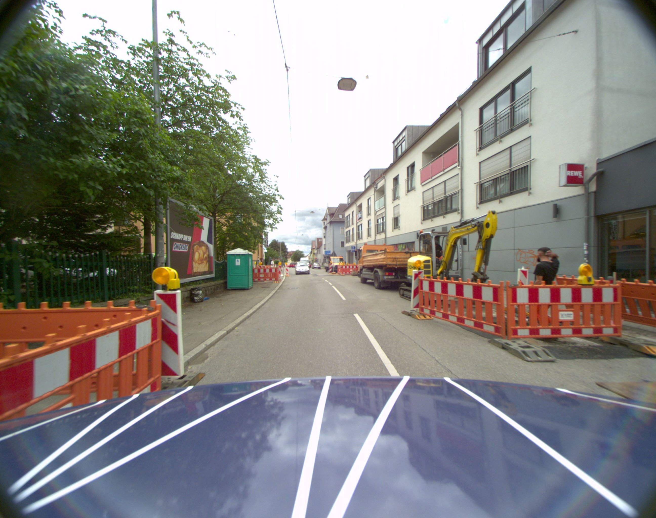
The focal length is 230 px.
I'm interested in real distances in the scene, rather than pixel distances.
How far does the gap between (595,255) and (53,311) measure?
13714 millimetres

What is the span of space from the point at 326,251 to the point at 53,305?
5900 cm

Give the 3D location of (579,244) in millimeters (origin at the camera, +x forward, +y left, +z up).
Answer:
(7696, -8374, 566)

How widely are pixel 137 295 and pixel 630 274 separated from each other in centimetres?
1478

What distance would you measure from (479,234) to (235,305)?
8034 mm

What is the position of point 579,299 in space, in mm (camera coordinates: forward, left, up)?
(4005, -4346, -653)

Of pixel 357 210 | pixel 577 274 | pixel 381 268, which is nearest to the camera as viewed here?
pixel 577 274

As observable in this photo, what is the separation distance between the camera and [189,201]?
5318mm

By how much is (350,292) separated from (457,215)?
806 centimetres

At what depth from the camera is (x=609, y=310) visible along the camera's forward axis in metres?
4.05

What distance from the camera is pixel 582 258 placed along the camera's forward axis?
25.0ft

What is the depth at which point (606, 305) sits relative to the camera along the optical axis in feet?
13.3

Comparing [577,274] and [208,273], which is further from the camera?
[208,273]

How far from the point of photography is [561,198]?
8223mm

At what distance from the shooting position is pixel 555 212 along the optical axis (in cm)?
828

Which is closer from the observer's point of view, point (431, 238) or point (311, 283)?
point (431, 238)

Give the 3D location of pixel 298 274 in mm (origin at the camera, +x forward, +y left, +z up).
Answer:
(28069, 3811, -1589)

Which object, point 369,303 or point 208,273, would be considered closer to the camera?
point 369,303

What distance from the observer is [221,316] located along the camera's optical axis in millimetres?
6992

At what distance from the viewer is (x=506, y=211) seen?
10411 mm

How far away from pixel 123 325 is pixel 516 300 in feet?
18.3

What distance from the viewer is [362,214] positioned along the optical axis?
3551 centimetres

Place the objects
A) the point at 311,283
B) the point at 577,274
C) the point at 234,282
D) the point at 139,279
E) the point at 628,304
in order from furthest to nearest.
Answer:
the point at 311,283 → the point at 234,282 → the point at 577,274 → the point at 139,279 → the point at 628,304
